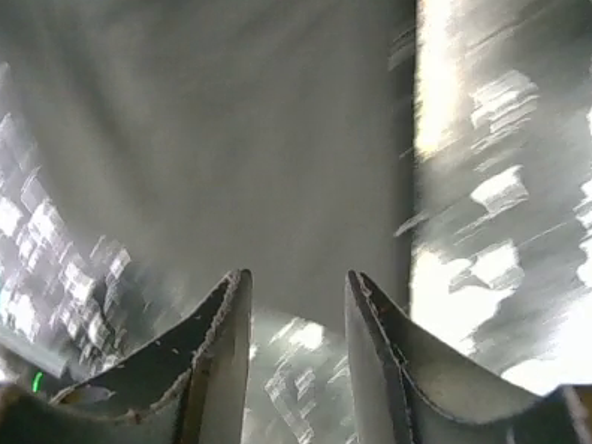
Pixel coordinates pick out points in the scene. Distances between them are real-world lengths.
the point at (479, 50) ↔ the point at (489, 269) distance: 87 mm
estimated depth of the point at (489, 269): 222 mm
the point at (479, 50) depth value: 174 mm
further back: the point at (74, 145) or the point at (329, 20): the point at (74, 145)
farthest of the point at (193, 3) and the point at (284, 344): the point at (284, 344)
